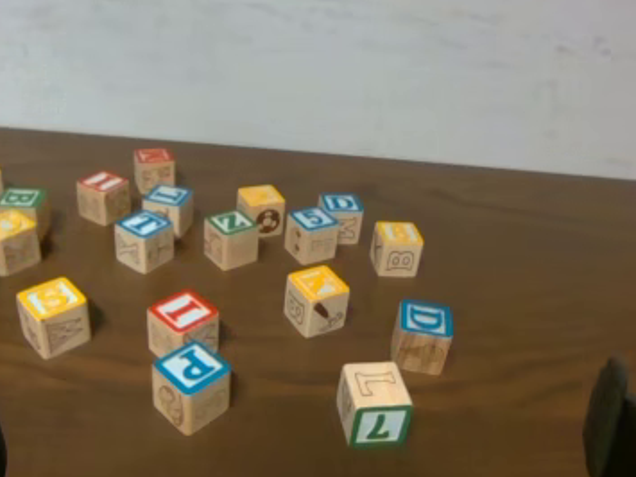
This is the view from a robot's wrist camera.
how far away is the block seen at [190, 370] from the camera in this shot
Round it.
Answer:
It's 0.29 m away.
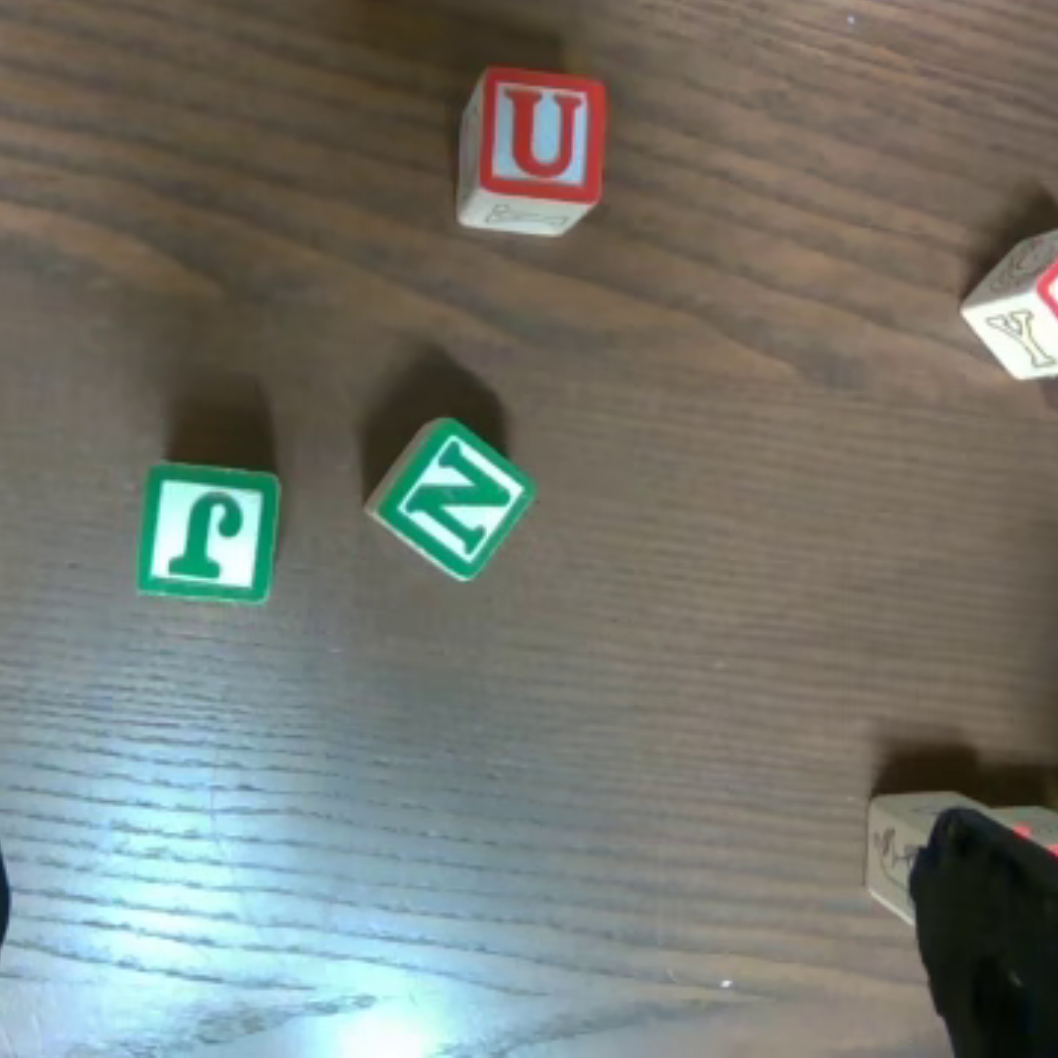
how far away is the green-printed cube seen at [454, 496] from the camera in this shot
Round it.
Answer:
It's 0.23 m away.
